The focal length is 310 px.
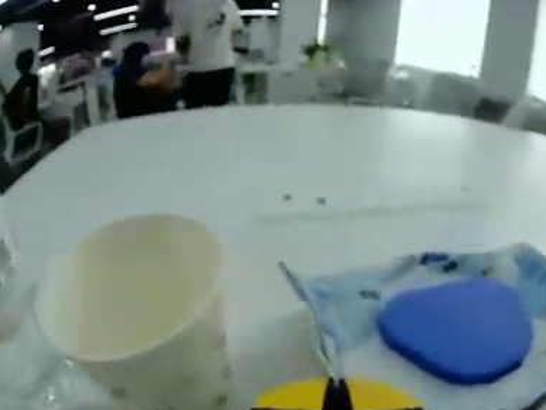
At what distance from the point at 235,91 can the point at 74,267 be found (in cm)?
252.1

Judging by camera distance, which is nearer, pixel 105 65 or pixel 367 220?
pixel 367 220

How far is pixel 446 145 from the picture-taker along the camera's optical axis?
51.7 centimetres

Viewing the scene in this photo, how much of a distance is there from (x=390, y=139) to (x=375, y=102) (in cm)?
217.9

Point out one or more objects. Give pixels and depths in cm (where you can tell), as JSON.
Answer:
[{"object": "clear plastic bag", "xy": [491, 404]}, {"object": "paper cup", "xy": [144, 320]}, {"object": "white table", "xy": [336, 183], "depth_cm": 33.3}]

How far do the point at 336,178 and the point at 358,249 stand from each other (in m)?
0.137

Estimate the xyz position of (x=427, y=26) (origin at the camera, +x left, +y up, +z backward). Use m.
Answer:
(-1.698, 2.234, -2.913)

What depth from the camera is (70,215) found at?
0.292 m

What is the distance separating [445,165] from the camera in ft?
1.340

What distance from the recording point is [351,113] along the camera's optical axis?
711mm

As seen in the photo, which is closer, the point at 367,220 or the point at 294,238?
the point at 294,238

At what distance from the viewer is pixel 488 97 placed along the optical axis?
183.0 centimetres

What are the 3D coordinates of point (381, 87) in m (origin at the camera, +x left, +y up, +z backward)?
(-0.905, 1.065, -2.465)

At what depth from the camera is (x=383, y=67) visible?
7.935 feet

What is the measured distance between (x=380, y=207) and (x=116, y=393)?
26.5 cm

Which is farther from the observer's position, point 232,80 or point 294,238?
point 232,80

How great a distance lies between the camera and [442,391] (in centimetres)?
10.4

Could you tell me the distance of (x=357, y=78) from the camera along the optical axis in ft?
8.542
